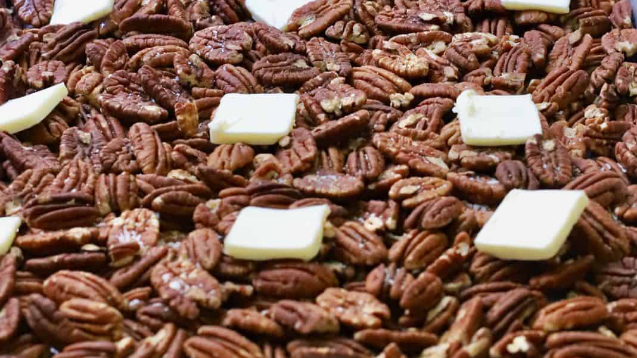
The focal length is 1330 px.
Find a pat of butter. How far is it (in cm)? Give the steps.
Location: (531, 224)
Edges: (477, 247), (587, 200)
Apparent size = √((587 - 477)² + (247 - 200)²) = 120 px
Actual size ≈ 4.1 cm
Depth = focal length · actual size / apparent size = 1330 · 4.1 / 120 = 45.4 cm
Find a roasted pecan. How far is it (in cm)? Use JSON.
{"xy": [587, 351], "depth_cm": 42.7}
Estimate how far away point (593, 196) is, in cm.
47.8
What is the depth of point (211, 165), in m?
0.498
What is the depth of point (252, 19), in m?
0.582
